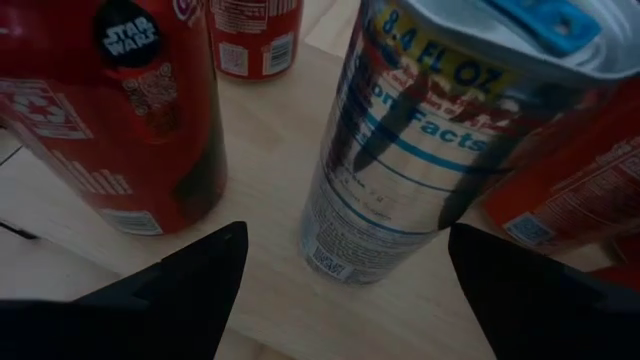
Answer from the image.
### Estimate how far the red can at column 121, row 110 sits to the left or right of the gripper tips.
Looks like 2.4 inches left.

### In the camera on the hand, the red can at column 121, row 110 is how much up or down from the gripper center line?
Should be 1.8 inches up.

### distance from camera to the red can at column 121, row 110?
3.3 inches.

